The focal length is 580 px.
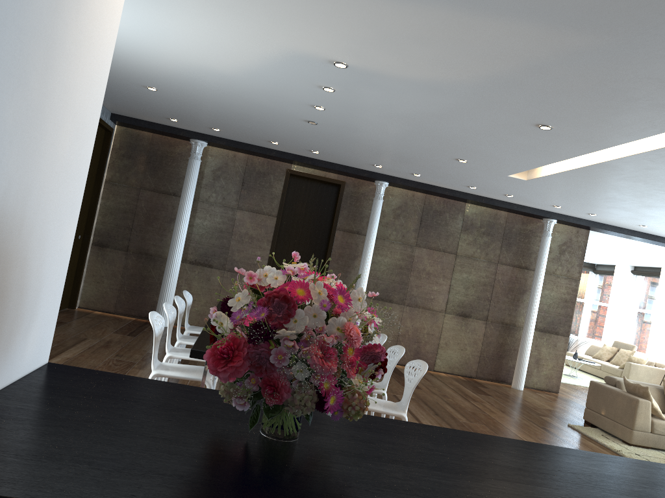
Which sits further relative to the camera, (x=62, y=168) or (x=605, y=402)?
(x=605, y=402)

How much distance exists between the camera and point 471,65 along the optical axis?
3.98 meters

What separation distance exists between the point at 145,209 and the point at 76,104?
7575 millimetres

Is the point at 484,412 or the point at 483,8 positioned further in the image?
the point at 484,412

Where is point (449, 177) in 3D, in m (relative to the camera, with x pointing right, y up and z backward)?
(1.69, 1.03, -8.31)

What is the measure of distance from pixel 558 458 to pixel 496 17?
2358 millimetres

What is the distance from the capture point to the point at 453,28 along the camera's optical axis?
11.4 ft

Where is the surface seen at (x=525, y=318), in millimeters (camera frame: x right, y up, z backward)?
(3246, -1162, -9677)

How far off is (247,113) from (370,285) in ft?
12.7

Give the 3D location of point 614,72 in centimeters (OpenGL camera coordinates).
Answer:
(178, 111, -364)

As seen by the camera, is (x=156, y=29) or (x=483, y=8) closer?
(x=483, y=8)

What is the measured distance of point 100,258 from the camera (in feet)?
29.3

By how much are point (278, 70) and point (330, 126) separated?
5.64 ft

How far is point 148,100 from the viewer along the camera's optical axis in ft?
23.5

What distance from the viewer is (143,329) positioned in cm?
823

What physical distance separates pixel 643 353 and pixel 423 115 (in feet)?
41.2

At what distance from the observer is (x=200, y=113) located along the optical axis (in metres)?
7.31

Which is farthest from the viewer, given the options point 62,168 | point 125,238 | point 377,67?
point 125,238

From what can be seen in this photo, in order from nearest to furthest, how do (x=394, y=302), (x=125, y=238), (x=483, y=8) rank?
(x=483, y=8) → (x=125, y=238) → (x=394, y=302)

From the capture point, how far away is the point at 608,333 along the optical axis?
1596cm

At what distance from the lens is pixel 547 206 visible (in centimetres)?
906

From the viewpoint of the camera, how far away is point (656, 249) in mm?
11497

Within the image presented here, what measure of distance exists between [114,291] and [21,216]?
26.0 feet
